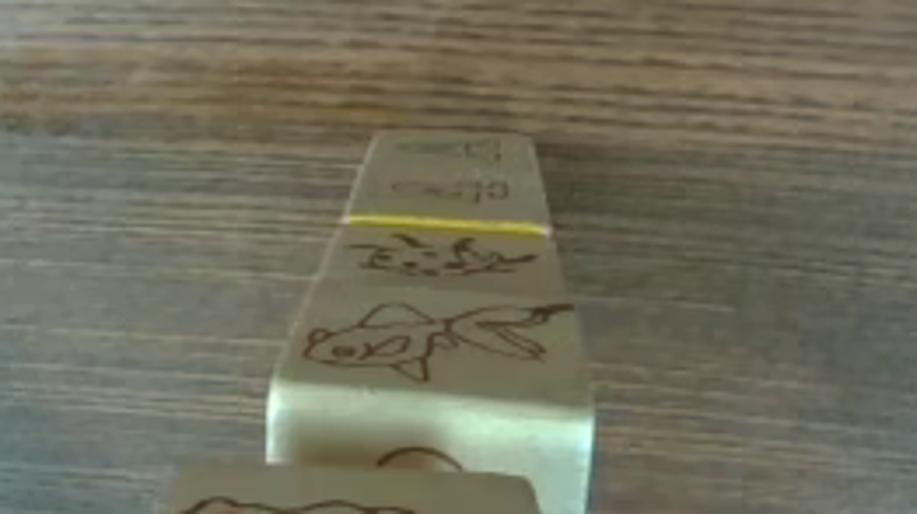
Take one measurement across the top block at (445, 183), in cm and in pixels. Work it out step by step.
Physical span ~ 2.9 cm
Opposite edges: (358, 183), (540, 183)
Span in the image = 540 - 358 = 182 px
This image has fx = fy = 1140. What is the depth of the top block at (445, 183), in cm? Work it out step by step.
Distance = focal length * physical span / span in the image = 1140 * 2.9 / 182 = 18.2 cm
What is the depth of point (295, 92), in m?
0.218
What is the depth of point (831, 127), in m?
0.208
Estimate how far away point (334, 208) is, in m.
0.224
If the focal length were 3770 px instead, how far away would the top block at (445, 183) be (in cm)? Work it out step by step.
Distance = focal length * physical span / span in the image = 3770 * 2.9 / 182 = 60.1 cm
